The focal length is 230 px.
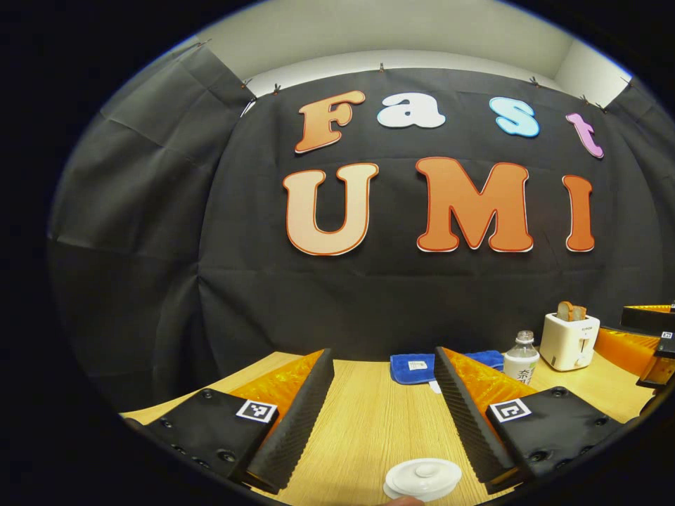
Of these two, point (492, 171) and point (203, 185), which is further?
point (203, 185)

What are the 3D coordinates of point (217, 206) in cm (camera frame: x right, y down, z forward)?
(-44.6, -18.9, 72.4)

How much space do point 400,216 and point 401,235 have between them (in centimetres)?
6.3

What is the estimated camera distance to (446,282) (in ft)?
1.91

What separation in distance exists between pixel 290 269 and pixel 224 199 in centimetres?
38.2

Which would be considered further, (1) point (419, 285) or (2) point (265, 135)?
(2) point (265, 135)

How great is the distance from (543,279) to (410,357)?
1.668ft

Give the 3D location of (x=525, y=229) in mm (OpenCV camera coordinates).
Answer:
(534, -83, 478)

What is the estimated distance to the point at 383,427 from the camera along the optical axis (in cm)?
30.8

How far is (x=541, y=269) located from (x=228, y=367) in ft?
3.86

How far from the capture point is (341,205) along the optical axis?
0.67m

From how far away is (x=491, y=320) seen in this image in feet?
1.70

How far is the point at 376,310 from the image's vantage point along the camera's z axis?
0.65m

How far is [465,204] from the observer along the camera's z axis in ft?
1.83

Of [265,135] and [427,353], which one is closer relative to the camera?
[427,353]

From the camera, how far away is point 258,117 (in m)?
0.73

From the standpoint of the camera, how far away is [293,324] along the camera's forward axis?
70.4 cm
